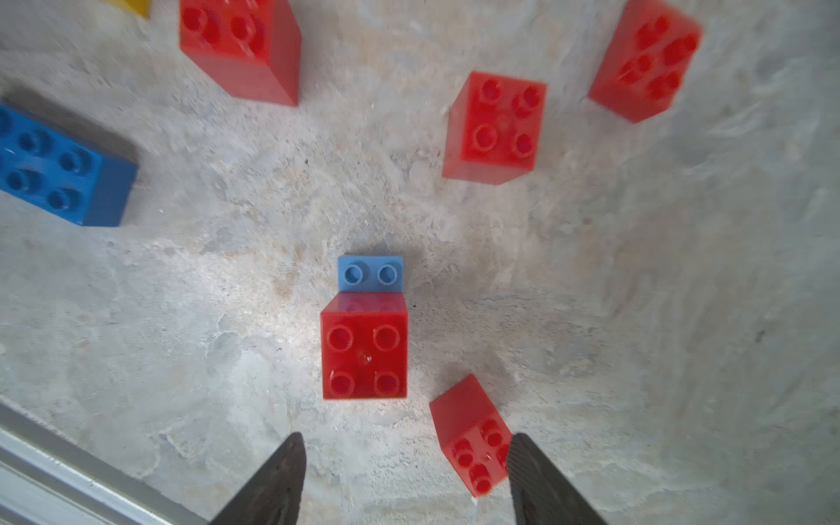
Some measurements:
Would a person facing the camera see the long dark blue studded brick located at (60, 167) to the left of the small red studded brick located at (364, 355)?
=> No
From the viewpoint of someone facing the lens, which side is the long dark blue studded brick located at (60, 167) on when compared to the long light blue studded brick located at (371, 273), left or right?
=> Right
With y pointing up, when moving the mouse from the long dark blue studded brick located at (60, 167) to the small red studded brick located at (364, 355), is the vertical offset negative or positive?
=> Negative
If you swept your eyes down from the top edge of the picture, which of the long dark blue studded brick located at (60, 167) or the long light blue studded brick located at (371, 273) would you come to first?
=> The long dark blue studded brick
